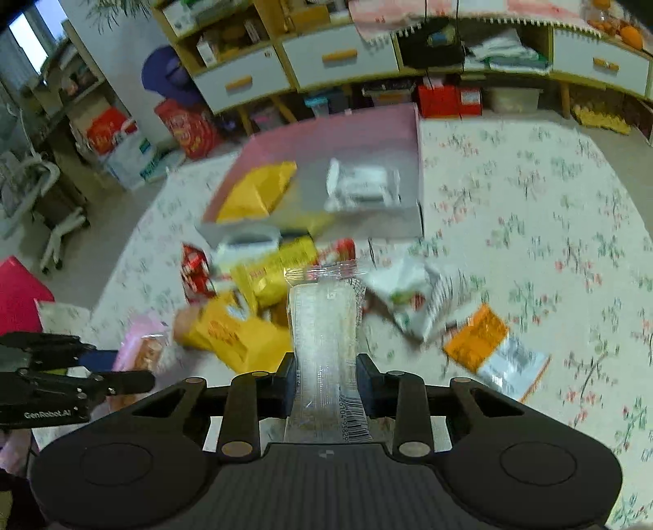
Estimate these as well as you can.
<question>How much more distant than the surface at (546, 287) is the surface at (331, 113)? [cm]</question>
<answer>~70.2 cm</answer>
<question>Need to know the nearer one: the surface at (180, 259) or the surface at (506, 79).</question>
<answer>the surface at (180, 259)</answer>
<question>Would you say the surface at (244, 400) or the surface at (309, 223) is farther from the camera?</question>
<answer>the surface at (309, 223)</answer>
